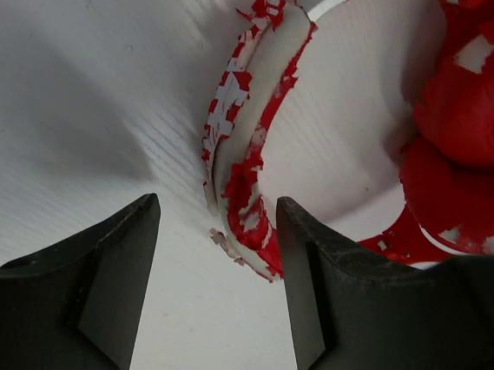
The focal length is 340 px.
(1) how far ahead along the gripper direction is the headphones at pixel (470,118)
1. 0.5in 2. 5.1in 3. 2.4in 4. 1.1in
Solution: 4.
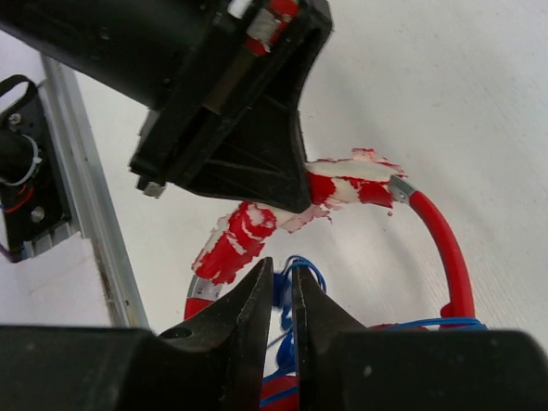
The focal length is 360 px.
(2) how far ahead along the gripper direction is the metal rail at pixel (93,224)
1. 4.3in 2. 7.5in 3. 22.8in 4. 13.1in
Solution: 2.
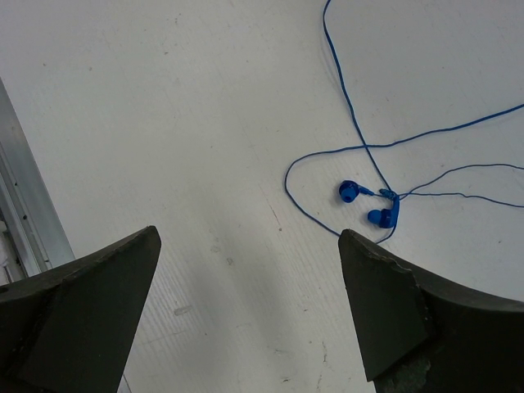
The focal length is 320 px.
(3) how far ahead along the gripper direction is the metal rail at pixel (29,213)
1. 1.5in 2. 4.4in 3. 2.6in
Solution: 3.
